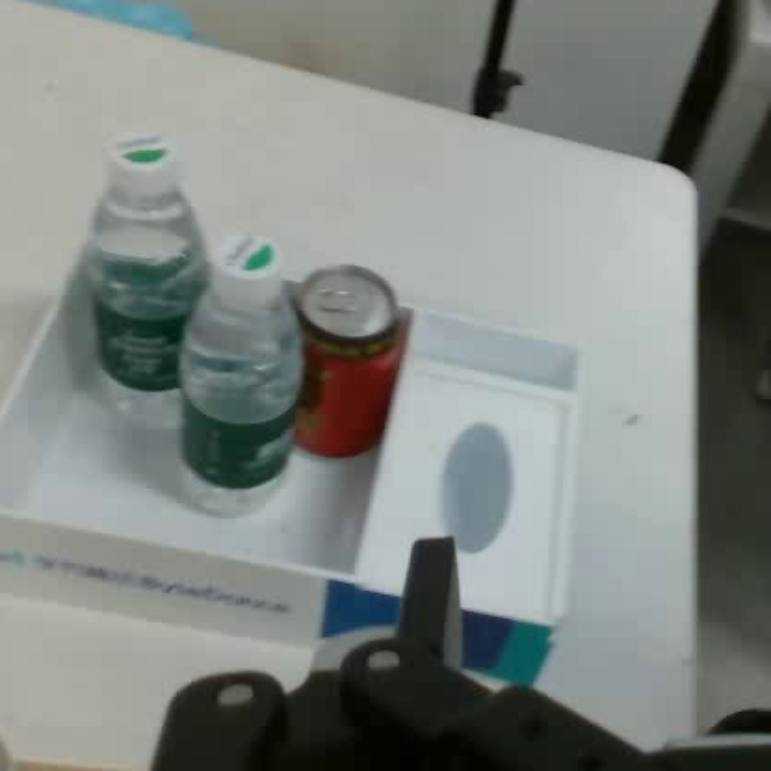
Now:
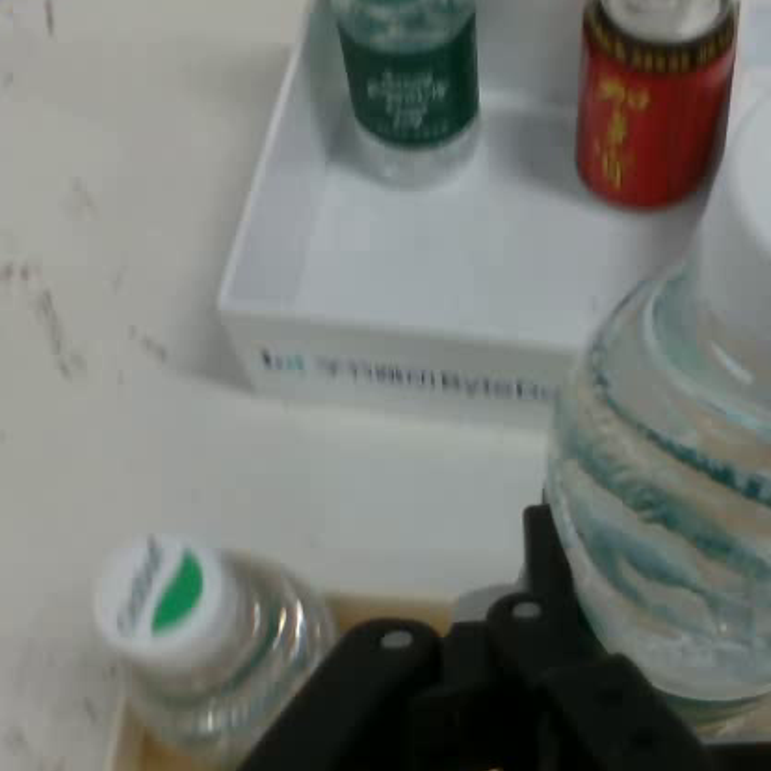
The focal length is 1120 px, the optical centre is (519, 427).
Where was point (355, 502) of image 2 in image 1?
[52, 681]
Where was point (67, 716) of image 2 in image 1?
out of view
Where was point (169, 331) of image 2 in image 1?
out of view
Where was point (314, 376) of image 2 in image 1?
[31, 571]
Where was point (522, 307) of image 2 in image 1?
[223, 525]
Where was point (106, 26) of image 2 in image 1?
out of view
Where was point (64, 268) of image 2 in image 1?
out of view
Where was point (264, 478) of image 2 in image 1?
out of view
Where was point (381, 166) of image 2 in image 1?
[117, 401]
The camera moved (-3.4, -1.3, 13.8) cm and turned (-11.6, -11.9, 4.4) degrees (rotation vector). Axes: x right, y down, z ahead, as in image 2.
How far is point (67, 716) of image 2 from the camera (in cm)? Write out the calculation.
In image 1: out of view, so can't triangulate
Depth by eye ~ 44.4 cm
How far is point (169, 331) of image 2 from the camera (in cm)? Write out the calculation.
In image 1: out of view, so can't triangulate
Depth by eye ~ 51.9 cm
